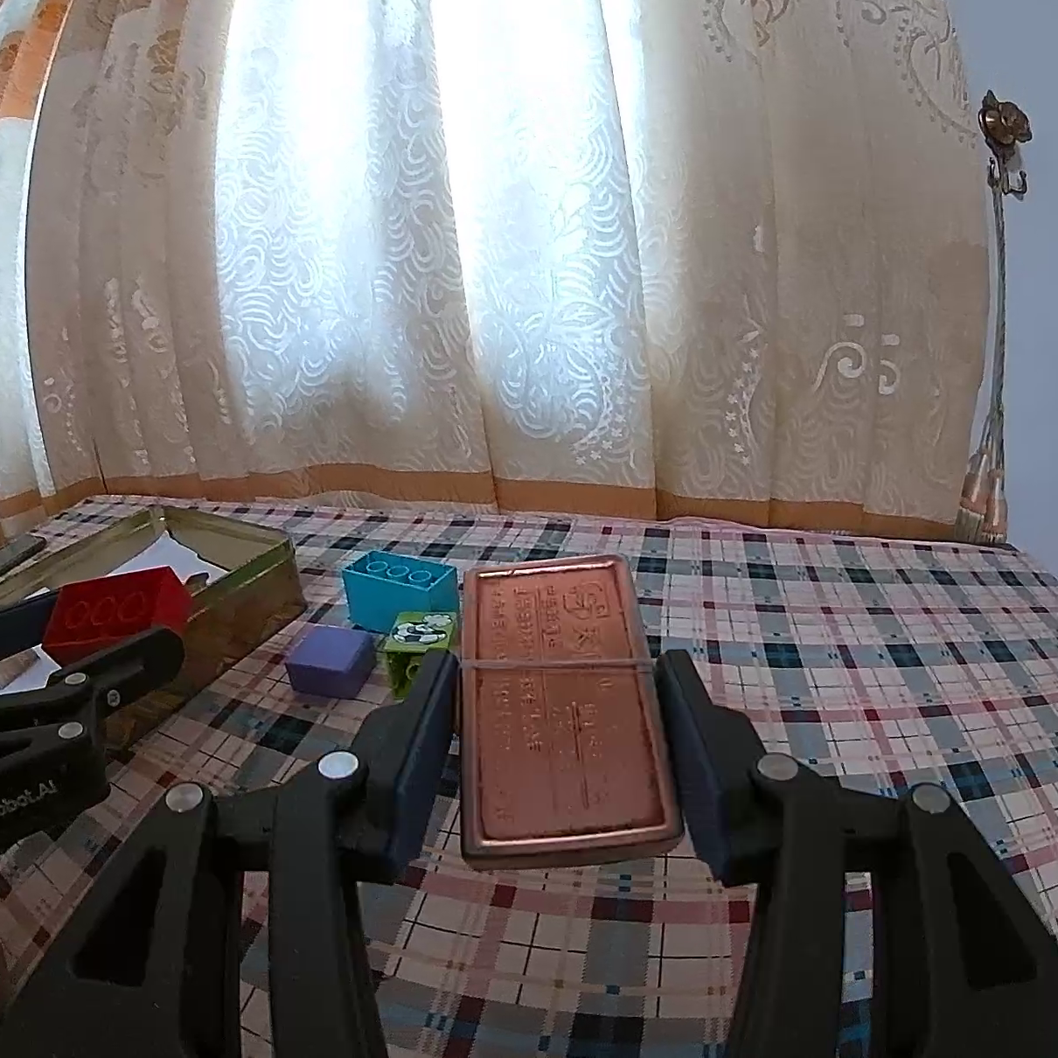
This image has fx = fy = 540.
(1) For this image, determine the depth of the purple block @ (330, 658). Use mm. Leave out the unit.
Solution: 255
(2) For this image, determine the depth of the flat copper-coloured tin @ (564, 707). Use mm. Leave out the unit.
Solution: 105
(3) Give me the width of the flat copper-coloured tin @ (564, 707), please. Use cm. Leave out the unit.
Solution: 4.0
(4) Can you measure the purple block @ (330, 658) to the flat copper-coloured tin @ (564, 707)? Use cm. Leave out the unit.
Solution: 19.3
